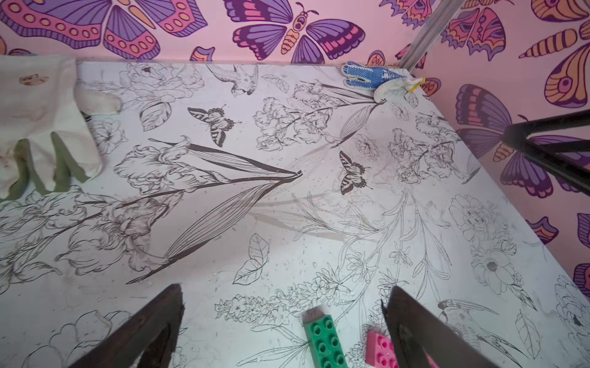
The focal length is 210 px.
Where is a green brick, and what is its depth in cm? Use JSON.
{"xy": [325, 340], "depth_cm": 23.7}
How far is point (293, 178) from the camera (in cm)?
35.3
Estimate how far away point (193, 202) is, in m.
0.294
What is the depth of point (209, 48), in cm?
45.0
